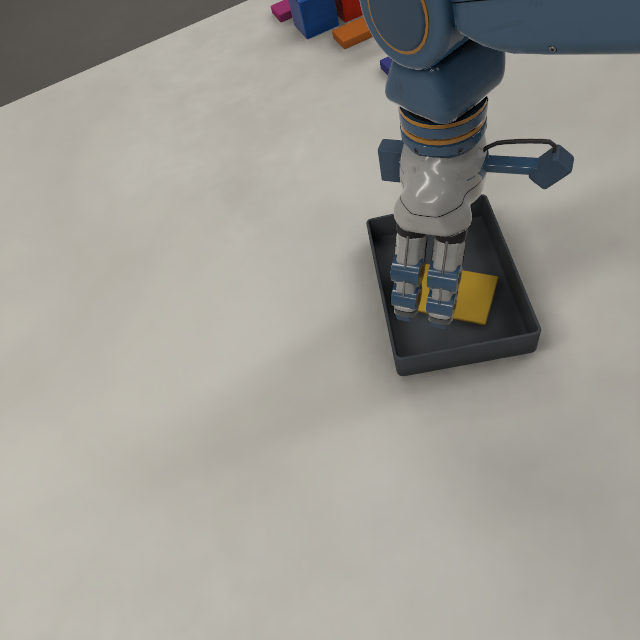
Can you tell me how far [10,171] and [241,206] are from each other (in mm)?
430

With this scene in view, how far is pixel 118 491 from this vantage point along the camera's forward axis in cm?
49.5

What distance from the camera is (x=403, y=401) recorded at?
0.486 meters

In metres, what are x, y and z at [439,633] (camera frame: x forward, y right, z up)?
(0.382, 0.086, -0.227)

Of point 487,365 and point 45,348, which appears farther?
point 45,348

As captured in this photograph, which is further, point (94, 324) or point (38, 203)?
point (38, 203)

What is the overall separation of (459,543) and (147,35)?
9.739 feet

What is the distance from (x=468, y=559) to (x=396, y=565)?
2.17 inches

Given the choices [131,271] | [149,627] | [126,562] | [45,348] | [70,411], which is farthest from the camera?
[131,271]

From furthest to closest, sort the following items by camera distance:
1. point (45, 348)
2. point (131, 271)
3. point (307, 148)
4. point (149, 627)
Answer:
point (307, 148)
point (131, 271)
point (45, 348)
point (149, 627)

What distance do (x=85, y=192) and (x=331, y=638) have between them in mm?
663

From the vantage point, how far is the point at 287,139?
0.738 m

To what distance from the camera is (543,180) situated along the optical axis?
377 mm

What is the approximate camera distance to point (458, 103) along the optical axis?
1.054 feet

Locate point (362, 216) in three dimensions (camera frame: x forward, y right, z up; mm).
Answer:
(626, 50, 123)

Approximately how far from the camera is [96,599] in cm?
44.4

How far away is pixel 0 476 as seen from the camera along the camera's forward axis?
20.87 inches

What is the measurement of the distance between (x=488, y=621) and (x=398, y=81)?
377 mm

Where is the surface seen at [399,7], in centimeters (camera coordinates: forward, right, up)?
(28.2, 4.2, 16.7)

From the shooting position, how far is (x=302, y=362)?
532mm

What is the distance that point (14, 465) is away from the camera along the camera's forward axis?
534mm

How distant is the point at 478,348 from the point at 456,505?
13.5 cm

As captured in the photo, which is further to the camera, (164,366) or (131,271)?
(131,271)
